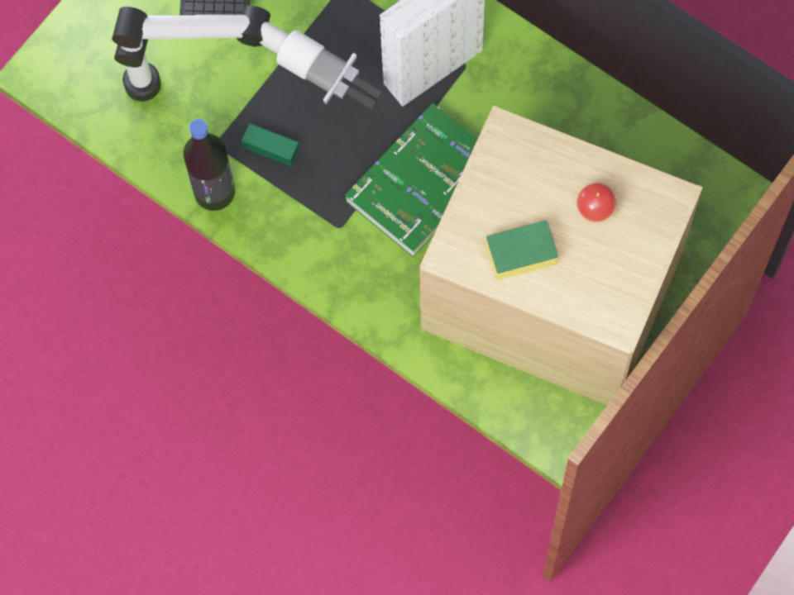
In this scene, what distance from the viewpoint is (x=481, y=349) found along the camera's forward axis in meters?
4.018

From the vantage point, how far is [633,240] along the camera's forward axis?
3763 millimetres

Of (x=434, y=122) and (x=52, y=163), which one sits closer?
(x=434, y=122)

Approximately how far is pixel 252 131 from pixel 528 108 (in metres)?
0.511

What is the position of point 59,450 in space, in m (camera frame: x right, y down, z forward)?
(-0.703, 0.320, 4.744)

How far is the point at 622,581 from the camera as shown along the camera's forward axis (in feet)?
15.211

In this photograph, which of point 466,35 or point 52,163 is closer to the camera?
point 466,35

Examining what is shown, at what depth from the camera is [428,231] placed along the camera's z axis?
13.406ft

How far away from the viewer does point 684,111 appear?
4.426 m

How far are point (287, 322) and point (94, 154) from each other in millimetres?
788

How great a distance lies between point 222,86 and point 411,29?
461 mm

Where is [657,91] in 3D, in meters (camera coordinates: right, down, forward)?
(0.507, -0.402, 4.429)

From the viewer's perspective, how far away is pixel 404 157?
4.133 m

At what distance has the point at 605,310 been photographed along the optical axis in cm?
372.5

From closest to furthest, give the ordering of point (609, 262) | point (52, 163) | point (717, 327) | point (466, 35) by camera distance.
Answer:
1. point (609, 262)
2. point (466, 35)
3. point (717, 327)
4. point (52, 163)

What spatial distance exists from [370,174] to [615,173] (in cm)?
52.3

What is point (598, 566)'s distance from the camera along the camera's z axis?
4.647 metres
